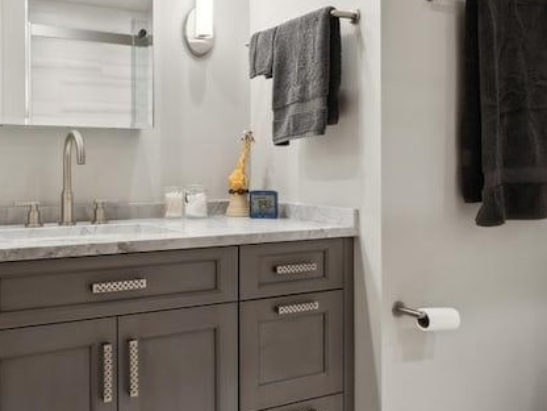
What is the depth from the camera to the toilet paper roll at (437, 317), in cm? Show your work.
Opposite edges: (418, 319), (461, 319)
Physical size across the view ≈ 12.4 cm
Apparent size = 461 − 418 = 43 px
Focal length ≈ 620 px
Depth = focal length × physical size / apparent size = 620 × 12.4 / 43 = 178.8 cm
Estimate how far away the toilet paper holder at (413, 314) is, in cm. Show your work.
Opposite edges: (392, 305), (429, 321)
Physical size across the view ≈ 12.3 cm
Apparent size = √((429 − 392)² + (321 − 305)²) = 40 px
Depth = focal length × physical size / apparent size = 620 × 12.3 / 40 = 190.7 cm
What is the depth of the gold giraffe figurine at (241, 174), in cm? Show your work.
Opposite edges: (245, 131), (240, 217)
Physical size across the view ≈ 32.8 cm
Apparent size = √((245 − 240)² + (217 − 131)²) = 86 px
Depth = focal length × physical size / apparent size = 620 × 32.8 / 86 = 236.5 cm
